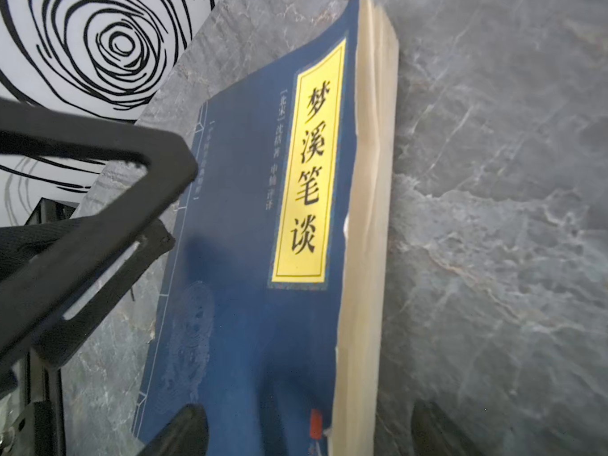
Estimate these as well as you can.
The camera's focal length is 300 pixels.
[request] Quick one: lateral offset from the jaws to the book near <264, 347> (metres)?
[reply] left by 0.015 metres
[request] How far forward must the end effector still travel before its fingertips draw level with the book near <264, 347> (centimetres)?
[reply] 2.5 centimetres
